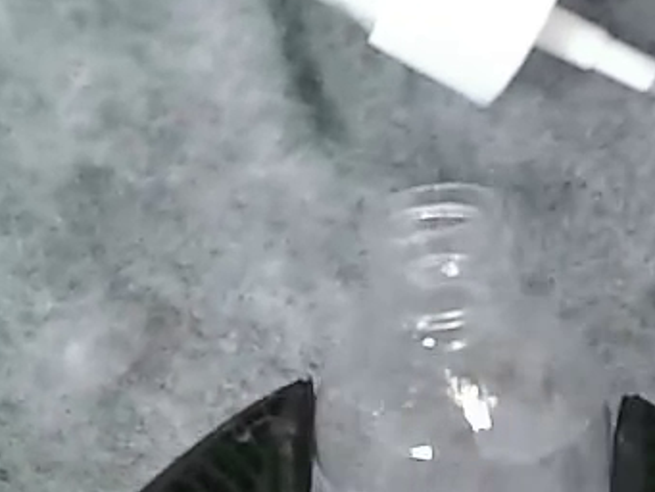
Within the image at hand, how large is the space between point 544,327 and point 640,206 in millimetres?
25

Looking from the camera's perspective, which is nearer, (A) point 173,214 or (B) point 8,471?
(A) point 173,214

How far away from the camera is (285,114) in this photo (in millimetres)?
136

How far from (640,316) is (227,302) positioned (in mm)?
70

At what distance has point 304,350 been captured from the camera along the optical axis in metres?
0.15

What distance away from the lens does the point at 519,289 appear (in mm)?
139

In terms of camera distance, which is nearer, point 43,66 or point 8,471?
point 43,66

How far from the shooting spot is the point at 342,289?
0.478 ft

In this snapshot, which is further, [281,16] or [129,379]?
[129,379]

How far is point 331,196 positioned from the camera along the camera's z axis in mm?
140

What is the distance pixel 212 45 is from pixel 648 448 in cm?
8.6

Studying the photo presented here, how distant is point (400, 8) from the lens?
4.32 inches

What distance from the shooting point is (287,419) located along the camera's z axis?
0.410 feet

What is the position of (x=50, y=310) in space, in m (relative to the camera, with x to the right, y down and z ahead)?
(-0.047, 0.011, 0.154)

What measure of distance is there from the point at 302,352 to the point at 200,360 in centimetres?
1.8

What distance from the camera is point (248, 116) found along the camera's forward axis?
0.14 metres

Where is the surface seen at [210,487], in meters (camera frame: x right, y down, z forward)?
(-0.015, 0.031, 0.113)
